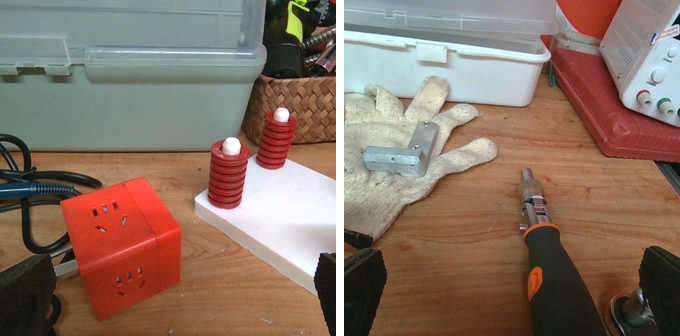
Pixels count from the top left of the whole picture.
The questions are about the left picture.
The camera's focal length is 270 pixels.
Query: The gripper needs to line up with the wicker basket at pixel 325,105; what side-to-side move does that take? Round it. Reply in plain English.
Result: The lateral shift required before the jaws line up with the wicker basket at pixel 325,105 is 16 cm right.
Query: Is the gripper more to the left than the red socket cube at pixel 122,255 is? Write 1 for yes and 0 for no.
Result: 0
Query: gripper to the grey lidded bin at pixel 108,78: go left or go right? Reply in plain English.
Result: To center on the grey lidded bin at pixel 108,78, the arm must translate left.
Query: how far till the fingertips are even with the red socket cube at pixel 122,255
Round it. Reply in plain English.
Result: The approach depth from the fingertips to the red socket cube at pixel 122,255 is about 4 cm.
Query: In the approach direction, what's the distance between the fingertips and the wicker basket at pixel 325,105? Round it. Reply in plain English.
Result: Projected onto the approach axis, the distance from the fingertips to the wicker basket at pixel 325,105 comes to 24 cm.
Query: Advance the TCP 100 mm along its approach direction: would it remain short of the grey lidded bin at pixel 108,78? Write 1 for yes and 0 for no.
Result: 1
